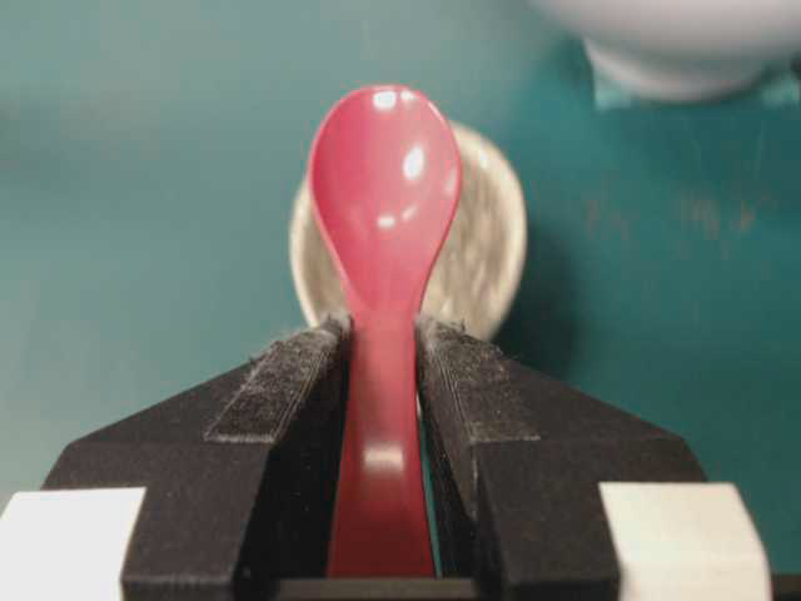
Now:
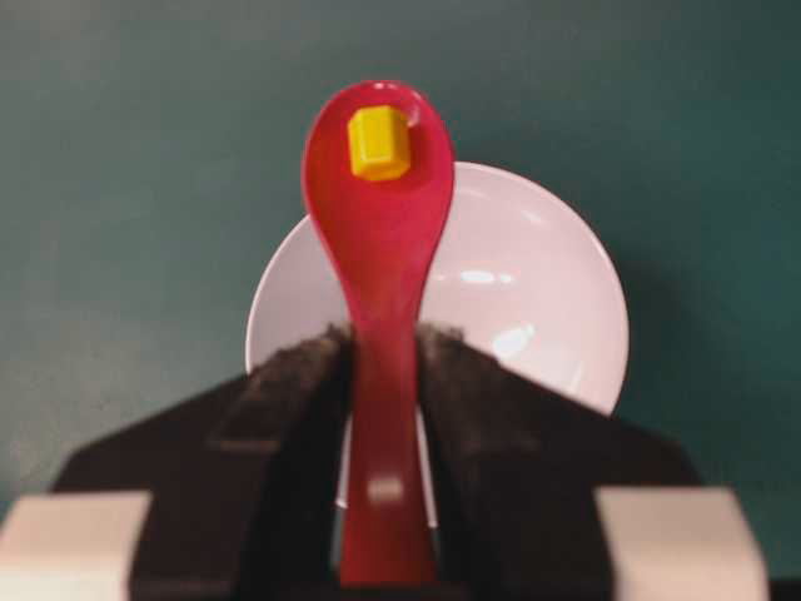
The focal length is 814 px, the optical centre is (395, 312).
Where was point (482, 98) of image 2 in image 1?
out of view
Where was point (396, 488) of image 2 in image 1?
moved
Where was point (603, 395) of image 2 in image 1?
out of view
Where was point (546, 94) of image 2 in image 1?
out of view
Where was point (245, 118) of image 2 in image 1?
out of view
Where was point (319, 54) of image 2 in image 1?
out of view
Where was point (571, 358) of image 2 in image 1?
out of view
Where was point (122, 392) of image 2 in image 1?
[249, 41]
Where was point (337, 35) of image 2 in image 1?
out of view
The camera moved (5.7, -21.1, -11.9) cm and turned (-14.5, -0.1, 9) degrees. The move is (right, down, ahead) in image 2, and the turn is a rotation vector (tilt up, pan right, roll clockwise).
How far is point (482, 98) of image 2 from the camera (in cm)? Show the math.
Match in image 1: out of view, so can't triangulate
Depth by eye ≈ 42.2 cm
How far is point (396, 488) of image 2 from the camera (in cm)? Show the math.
Match in image 1: it moved, so can't triangulate
Depth by eye ≈ 15.1 cm
